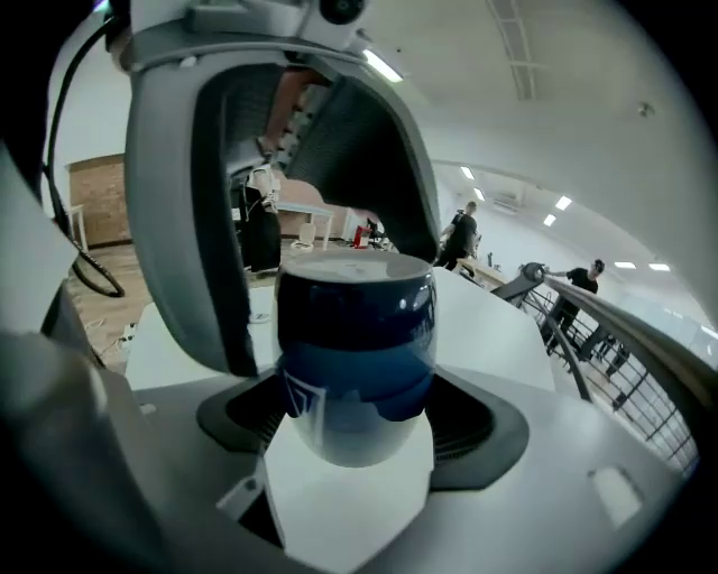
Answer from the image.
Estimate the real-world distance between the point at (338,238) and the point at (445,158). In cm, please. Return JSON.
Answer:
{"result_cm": 291.9}
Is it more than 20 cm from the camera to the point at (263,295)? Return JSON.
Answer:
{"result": true}
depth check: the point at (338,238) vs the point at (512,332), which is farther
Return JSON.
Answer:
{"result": "point at (338,238)"}
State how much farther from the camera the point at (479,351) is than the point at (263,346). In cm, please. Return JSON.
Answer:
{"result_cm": 10.9}
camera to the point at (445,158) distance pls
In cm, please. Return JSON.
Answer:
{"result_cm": 227.1}
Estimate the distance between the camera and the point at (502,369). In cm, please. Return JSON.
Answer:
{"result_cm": 27.3}
